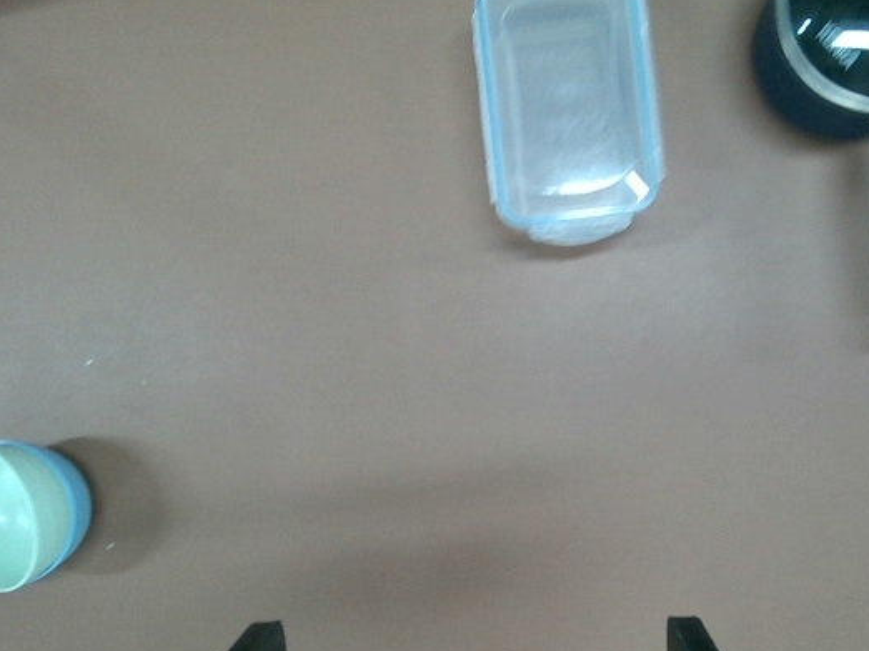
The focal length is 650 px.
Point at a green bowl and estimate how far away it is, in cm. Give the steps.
Location: (7, 515)
Endpoints: (38, 447), (38, 580)
Size in the image = 580 - 447 = 133 px
Real size: about 11.9 cm
Distance from the camera = focal length * real size / size in the image = 650 * 11.9 / 133 = 58.2 cm
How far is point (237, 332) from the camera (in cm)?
61.5
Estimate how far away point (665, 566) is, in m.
0.602
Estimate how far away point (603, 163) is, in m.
0.555
